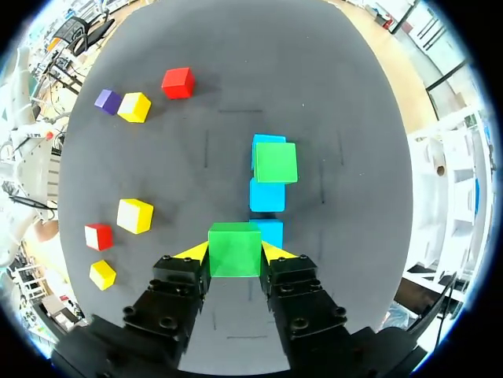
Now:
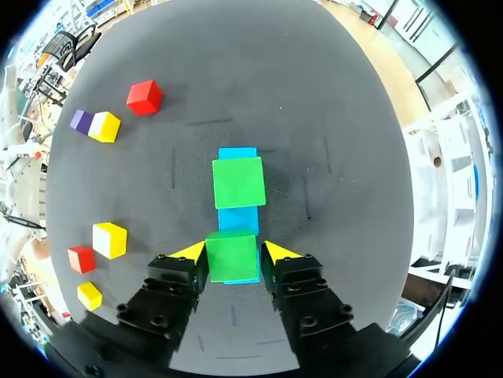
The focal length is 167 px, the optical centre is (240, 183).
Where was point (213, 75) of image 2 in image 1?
[243, 69]
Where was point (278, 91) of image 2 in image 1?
[302, 90]
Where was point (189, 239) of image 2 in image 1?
[218, 216]
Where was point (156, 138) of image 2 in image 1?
[189, 121]
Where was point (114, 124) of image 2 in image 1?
[145, 105]
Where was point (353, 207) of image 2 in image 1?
[360, 197]
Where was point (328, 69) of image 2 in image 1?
[345, 73]
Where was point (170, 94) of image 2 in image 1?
[202, 81]
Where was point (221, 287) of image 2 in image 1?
hidden
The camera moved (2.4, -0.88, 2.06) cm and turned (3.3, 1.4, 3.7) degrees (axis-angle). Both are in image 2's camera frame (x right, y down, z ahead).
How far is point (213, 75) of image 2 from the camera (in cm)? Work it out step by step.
In image 1: (243, 69)
Lens distortion: too large to triangulate
Depth by eye: about 17.3 cm
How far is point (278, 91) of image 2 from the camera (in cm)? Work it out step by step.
In image 1: (302, 90)
Lens distortion: too large to triangulate
Depth by eye: about 17.0 cm
